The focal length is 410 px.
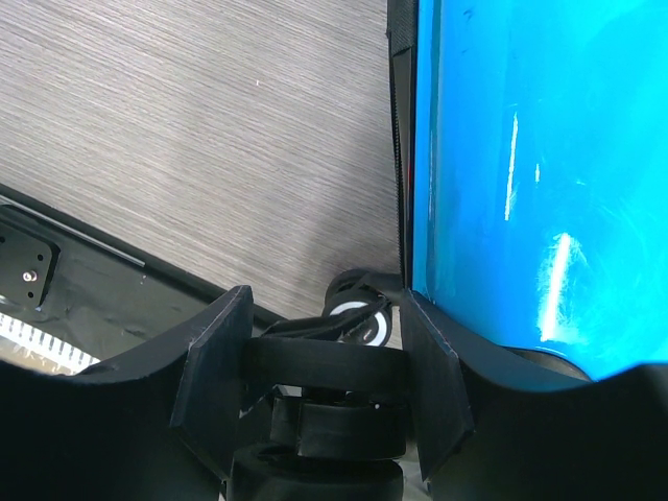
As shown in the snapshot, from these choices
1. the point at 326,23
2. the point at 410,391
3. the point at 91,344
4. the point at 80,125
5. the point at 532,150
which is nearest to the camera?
the point at 532,150

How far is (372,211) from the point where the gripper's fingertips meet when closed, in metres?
0.194

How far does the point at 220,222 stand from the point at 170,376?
29.2 centimetres

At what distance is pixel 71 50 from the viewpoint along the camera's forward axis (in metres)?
0.340

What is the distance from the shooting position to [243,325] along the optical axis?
0.416ft

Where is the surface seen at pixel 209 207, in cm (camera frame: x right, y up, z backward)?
(-10.9, 3.7, -35.2)

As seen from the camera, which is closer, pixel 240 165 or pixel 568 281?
pixel 568 281

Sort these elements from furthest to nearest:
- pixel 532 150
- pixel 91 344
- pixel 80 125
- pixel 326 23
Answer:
1. pixel 91 344
2. pixel 80 125
3. pixel 326 23
4. pixel 532 150

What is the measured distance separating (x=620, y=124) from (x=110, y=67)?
0.372 meters

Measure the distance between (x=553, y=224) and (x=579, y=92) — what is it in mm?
34

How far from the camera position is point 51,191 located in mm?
368

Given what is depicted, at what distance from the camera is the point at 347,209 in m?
0.337

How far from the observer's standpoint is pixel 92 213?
0.367 m

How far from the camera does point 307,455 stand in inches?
4.24

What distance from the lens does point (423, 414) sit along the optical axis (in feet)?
0.369

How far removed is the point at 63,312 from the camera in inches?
15.33

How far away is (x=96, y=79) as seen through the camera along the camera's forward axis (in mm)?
342

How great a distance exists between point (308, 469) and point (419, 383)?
0.038m

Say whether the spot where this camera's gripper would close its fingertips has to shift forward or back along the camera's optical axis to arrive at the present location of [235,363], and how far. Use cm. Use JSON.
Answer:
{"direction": "back", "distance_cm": 3.3}

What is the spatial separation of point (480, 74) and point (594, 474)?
97mm

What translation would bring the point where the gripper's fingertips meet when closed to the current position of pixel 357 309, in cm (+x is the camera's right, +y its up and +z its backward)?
(1.8, -2.4, -13.7)

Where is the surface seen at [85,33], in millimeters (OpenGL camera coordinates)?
(-208, 179, -335)

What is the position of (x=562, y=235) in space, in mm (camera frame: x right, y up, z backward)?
(61, 4, -109)

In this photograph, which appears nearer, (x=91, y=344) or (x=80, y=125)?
(x=80, y=125)

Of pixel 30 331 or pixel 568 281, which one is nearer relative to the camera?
pixel 568 281

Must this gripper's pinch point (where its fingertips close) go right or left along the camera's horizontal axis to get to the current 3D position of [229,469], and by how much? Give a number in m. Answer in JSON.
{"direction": "left", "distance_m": 0.026}

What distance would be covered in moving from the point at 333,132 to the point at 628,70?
24.3 cm
